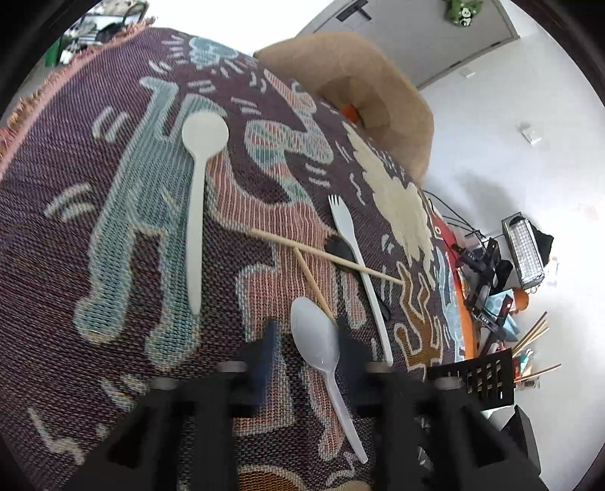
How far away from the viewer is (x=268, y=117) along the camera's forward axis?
0.691 ft

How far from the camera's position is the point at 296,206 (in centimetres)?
19.0

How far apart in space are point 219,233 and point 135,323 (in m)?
0.07

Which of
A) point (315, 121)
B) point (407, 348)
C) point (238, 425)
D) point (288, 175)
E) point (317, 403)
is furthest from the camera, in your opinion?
point (315, 121)

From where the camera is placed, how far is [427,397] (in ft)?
0.20

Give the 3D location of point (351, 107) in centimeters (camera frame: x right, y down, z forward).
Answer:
(12.3, -40.4, 50.0)

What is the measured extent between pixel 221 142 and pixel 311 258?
113mm

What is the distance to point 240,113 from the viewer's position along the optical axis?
18.5cm

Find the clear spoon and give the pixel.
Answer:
(321, 359)

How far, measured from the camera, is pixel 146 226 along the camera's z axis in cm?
10.6

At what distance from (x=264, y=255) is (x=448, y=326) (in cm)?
36.7

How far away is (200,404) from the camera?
60mm

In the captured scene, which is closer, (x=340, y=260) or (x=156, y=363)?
(x=156, y=363)

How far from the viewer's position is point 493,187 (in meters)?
0.74

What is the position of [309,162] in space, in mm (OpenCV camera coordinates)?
(6, -103, 225)

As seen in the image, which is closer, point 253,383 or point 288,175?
point 253,383

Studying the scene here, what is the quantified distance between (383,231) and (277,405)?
23.4 centimetres

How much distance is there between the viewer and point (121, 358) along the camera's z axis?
0.08 meters
